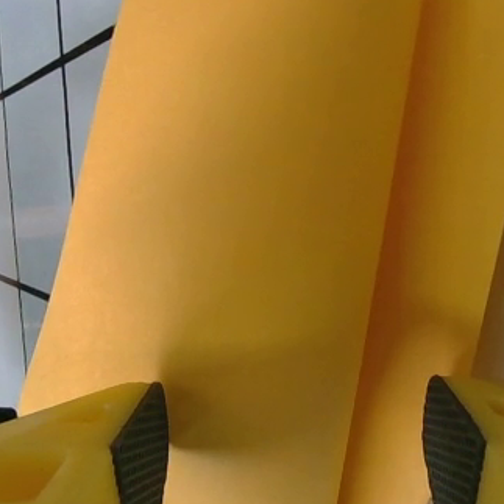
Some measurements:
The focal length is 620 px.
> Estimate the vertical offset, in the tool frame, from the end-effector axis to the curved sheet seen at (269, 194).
Move 3.1 centimeters up.
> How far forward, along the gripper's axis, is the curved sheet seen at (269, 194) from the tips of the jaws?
Still 1.2 centimeters.
